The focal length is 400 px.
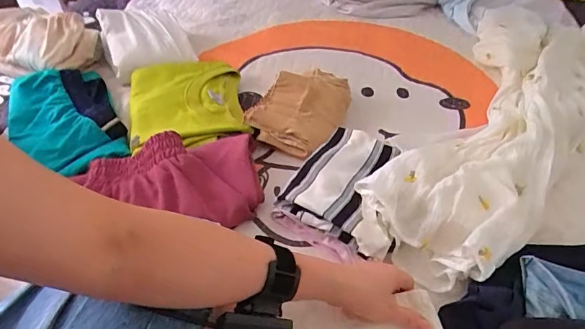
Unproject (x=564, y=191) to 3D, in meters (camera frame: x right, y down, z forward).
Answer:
(0.399, 0.040, 0.585)

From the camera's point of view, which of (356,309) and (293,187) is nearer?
(356,309)

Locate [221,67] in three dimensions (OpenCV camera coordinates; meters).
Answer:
(-0.138, -0.189, 0.776)

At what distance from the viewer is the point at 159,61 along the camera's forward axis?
816 mm

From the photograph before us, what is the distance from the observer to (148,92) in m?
0.709

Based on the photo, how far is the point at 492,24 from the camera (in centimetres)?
85.8

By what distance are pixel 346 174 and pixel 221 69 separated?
37.1cm

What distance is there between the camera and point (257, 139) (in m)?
0.677

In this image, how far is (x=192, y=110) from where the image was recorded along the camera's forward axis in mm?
699

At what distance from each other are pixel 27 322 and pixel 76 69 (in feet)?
1.813

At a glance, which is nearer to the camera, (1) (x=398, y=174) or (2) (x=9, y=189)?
(2) (x=9, y=189)

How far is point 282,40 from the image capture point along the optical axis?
3.468 feet

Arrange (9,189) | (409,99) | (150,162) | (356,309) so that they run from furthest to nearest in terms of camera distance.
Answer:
(409,99)
(150,162)
(356,309)
(9,189)

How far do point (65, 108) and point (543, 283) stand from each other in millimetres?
737

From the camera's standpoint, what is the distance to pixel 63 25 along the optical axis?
2.615 ft

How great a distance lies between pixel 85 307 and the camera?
35.3 centimetres

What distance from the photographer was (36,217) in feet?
0.914

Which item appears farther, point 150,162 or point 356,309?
point 150,162

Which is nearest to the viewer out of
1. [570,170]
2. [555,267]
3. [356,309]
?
[356,309]

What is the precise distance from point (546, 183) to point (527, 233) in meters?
0.111

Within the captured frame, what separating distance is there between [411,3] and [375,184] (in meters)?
0.736

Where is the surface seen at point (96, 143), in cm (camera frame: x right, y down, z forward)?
(-30.5, -3.2, 62.0)

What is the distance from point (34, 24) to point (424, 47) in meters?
0.864
